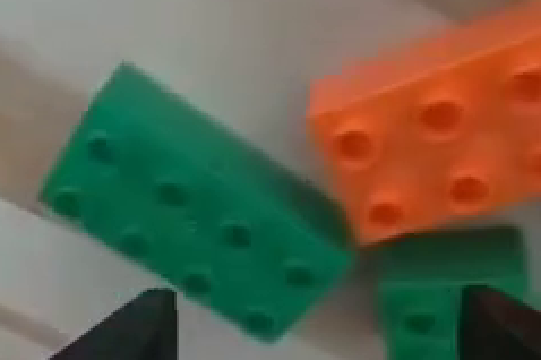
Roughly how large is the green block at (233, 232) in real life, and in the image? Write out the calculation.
Actual size: about 6.3 cm
Endpoints: (77, 127), (323, 293)
Size in pixels = sqrt((323 - 77)^2 + (293 - 127)^2) = 297 px
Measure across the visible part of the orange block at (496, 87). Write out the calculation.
Actual size: about 3.4 cm
Endpoints: (477, 20), (529, 196)
Size in pixels = sqrt((529 - 477)^2 + (196 - 20)^2) = 184 px
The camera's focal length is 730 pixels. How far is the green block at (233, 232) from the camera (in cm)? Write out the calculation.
Depth = focal length * actual size / size in pixels = 730 * 6.3 / 297 = 15.5 cm
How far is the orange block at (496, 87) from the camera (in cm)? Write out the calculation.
Depth = focal length * actual size / size in pixels = 730 * 3.4 / 184 = 13.5 cm
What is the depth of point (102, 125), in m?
0.149
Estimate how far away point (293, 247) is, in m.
0.157
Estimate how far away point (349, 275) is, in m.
0.179
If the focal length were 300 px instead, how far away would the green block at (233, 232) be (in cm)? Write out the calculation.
Depth = focal length * actual size / size in pixels = 300 * 6.3 / 297 = 6.4 cm
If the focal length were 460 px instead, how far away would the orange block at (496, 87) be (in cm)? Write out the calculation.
Depth = focal length * actual size / size in pixels = 460 * 3.4 / 184 = 8.5 cm
